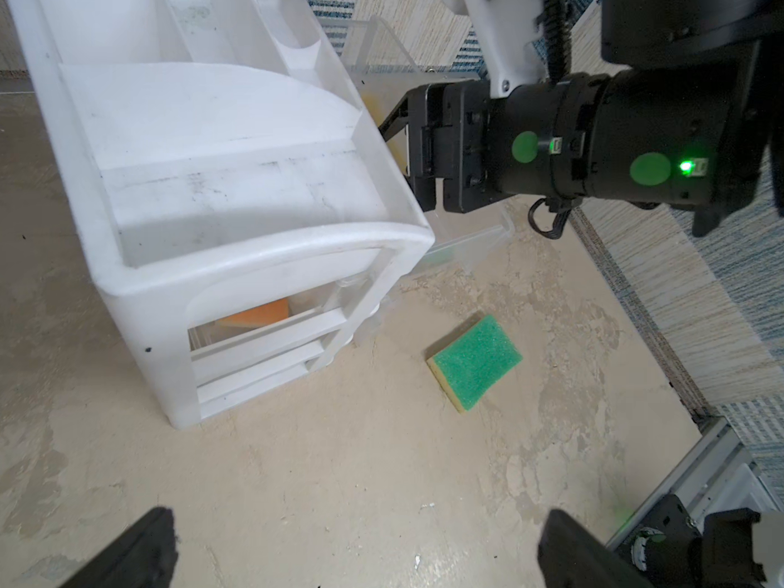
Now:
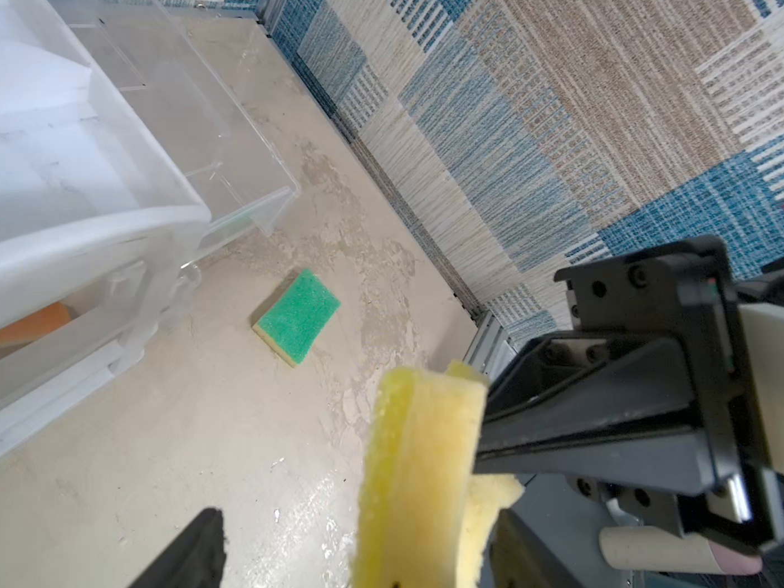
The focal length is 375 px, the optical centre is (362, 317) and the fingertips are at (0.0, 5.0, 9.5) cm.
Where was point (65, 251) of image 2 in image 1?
[329, 245]
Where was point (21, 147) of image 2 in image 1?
[302, 170]
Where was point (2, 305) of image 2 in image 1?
[276, 283]
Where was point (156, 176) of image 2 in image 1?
[392, 200]
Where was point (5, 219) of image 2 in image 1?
[287, 220]
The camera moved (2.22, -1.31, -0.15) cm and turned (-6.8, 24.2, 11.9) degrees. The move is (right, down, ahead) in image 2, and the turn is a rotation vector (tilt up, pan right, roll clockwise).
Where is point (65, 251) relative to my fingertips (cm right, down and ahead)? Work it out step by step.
Same point in image 1: (329, 245)
Lens distortion: small
Without the rotation = (329, 245) rotated by (6.8, -24.2, -11.9) degrees = (126, 211)
Disparity in x = 126 − 65 = 61 px
Pixels from centre = 126 − 362 = -236 px
Depth = (focal length × move right − pixels from centre × move ahead) ÷ disparity = (375 × 2.22 − (-236) × (-0.15)) ÷ 61 = (832.5 − 35.4) ÷ 61 = 797.1 ÷ 61 = 13.1 cm
Right of the camera = (x − centre x) × depth ÷ focal length = (65 − 362) × 13.1 ÷ 375 = -10.4 cm
Down from the camera = (y − centre y) × depth ÷ focal length = (251 − 317) × 13.1 ÷ 375 = -2.3 cm
Offset = (right, down, depth) − fingertips = (-10.4, -2.3, 13.1) − (0.0, 5.0, 9.5) = (-10.4, -7.3, 3.6) cm
Between the fingers? no
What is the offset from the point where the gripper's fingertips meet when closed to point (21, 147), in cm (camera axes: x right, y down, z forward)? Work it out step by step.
Same point in image 1: (302, 170)
Lens distortion: small, but non-square pixels can throw off triangulation
Depth by eye ≈ 18.2 cm
Right of the camera ≈ -16.6 cm
Down from the camera ≈ -7.7 cm
Offset = (right, down, depth) − fingertips = (-16.6, -7.7, 18.2) − (0.0, 5.0, 9.5) = (-16.6, -12.7, 8.7) cm
Between the fingers? no
